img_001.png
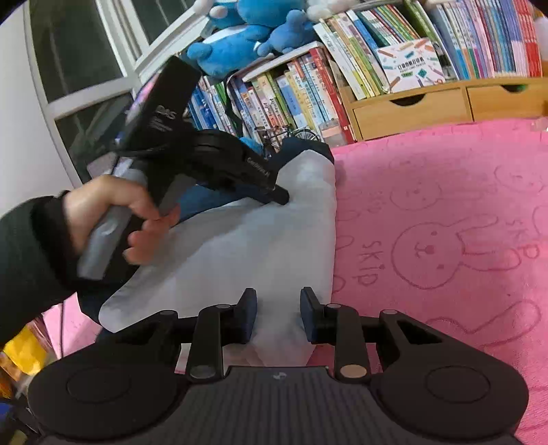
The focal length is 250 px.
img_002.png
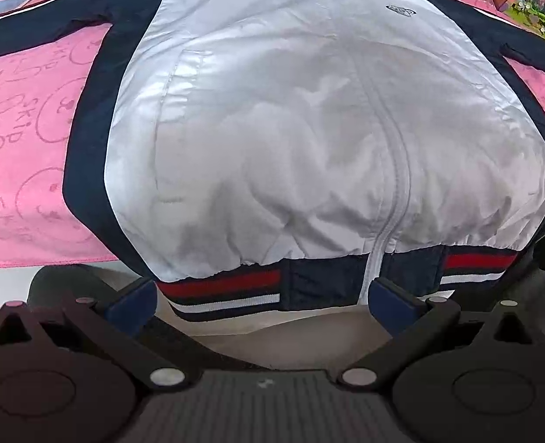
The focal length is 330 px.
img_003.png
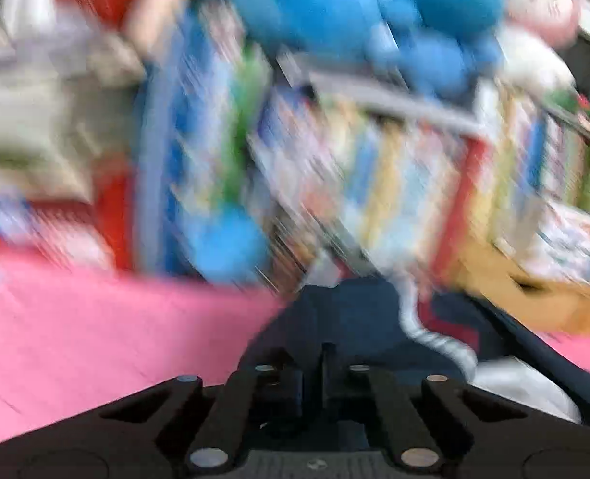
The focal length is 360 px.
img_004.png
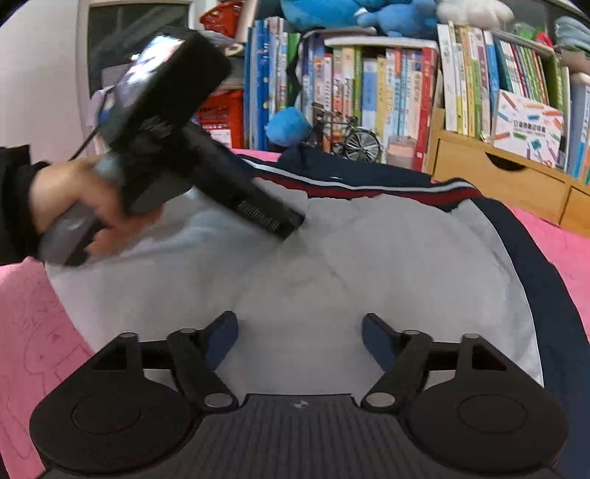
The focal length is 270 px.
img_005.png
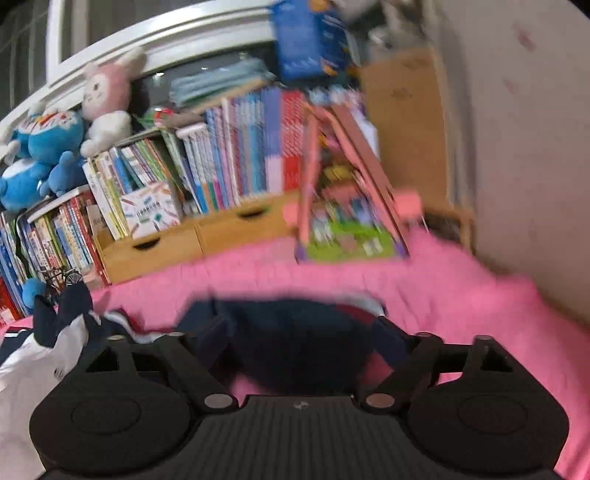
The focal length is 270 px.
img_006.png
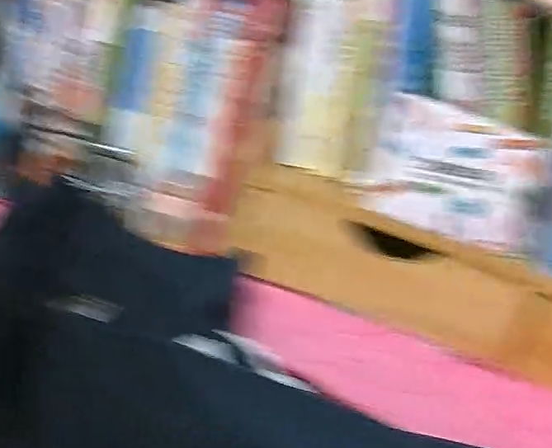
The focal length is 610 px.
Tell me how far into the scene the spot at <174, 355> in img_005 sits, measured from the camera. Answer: about 75 mm
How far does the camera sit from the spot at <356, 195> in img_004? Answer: about 263 mm
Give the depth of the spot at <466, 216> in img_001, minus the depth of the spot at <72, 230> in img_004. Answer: 39 mm
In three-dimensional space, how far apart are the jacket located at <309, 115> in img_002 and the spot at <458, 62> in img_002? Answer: about 221 mm
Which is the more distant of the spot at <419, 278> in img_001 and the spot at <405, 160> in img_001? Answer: the spot at <405, 160> in img_001
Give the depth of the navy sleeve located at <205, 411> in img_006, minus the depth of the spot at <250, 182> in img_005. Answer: -266 mm
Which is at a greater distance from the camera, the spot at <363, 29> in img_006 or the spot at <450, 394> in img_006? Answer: the spot at <363, 29> in img_006
